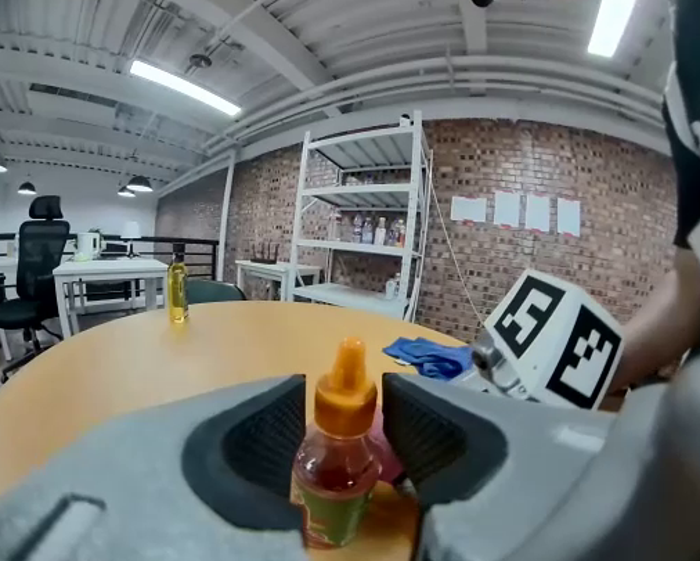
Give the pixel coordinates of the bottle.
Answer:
[342,468]

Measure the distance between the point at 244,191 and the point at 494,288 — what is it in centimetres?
353.6

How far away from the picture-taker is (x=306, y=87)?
164.7 cm

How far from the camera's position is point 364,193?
58.31 inches

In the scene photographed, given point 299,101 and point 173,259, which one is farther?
point 299,101

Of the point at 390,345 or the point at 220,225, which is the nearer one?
the point at 390,345

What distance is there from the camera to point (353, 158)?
72.44 inches

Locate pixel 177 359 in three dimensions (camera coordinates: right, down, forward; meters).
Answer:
(-0.320, 0.150, 0.310)

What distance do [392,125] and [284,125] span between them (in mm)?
1607

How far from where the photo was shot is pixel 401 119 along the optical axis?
1225mm

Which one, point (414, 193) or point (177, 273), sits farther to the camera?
point (414, 193)

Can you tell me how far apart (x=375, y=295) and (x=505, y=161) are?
1.669 meters

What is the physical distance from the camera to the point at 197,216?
12.147 feet

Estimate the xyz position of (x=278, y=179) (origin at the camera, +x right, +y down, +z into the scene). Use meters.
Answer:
(-0.972, -1.384, 2.597)

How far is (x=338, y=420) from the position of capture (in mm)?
97

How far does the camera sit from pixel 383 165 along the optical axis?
1904 millimetres

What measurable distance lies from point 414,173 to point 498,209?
89.5 centimetres

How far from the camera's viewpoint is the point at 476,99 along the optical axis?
4.725 feet
